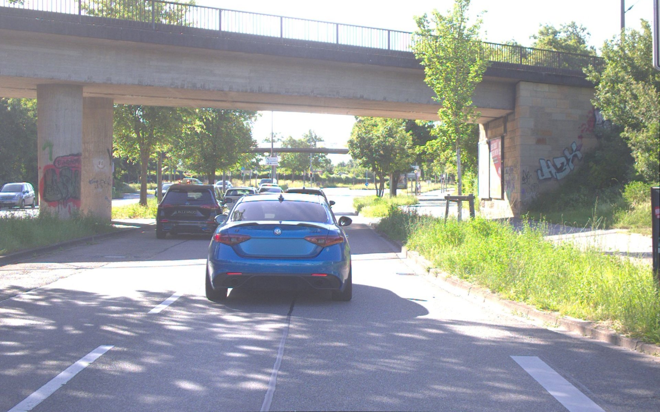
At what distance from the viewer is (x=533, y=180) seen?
47261mm

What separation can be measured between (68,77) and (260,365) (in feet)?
85.1

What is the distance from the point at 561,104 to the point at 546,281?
34842 mm

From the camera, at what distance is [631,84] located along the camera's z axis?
145ft

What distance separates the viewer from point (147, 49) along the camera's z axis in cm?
3603

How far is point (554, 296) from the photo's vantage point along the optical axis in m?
14.3

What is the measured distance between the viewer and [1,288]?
16.4 meters

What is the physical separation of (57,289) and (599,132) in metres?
37.5

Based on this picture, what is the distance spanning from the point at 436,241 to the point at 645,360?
42.9 ft

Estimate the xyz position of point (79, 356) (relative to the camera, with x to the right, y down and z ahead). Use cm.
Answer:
(-214, 132, 1015)

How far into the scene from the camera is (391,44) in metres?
41.4

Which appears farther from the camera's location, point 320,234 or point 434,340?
point 320,234

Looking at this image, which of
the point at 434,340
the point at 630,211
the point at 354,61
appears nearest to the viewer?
the point at 434,340

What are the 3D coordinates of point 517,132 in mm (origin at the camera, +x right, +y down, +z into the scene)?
(8186, -2988, 50836)

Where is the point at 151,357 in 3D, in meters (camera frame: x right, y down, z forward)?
(-1.56, 1.37, 10.41)

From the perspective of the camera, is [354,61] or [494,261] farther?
[354,61]

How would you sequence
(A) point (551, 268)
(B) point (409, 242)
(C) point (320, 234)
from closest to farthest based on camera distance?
1. (C) point (320, 234)
2. (A) point (551, 268)
3. (B) point (409, 242)

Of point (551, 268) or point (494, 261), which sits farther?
point (494, 261)

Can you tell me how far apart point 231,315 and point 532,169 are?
34917mm

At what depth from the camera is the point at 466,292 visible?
704 inches

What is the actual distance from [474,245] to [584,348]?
10421 millimetres

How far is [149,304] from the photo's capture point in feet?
48.1

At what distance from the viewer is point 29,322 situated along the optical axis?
1261 centimetres
